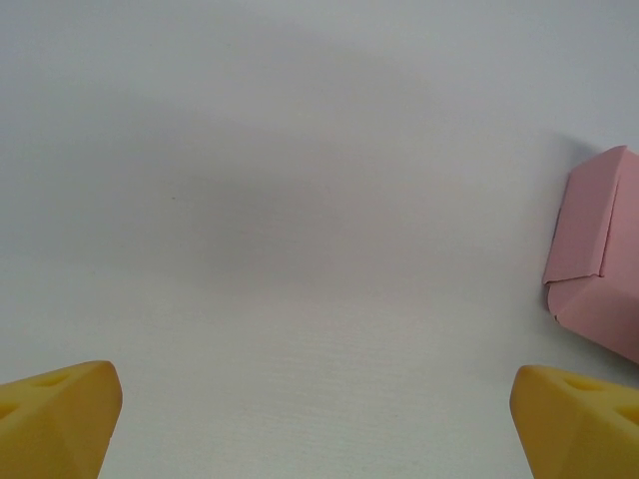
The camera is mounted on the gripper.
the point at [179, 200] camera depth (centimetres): 23.5
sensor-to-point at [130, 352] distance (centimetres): 20.9
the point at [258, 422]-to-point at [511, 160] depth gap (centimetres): 8.6
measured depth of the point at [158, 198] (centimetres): 23.2
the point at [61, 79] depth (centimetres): 23.7
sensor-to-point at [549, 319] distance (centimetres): 27.0
